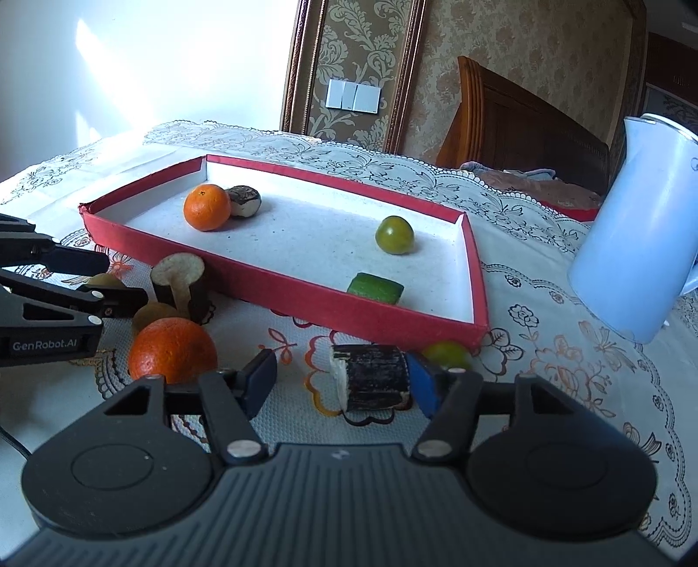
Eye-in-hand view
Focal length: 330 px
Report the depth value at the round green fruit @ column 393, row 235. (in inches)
Roughly 10.6 in
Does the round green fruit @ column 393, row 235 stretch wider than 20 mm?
Yes
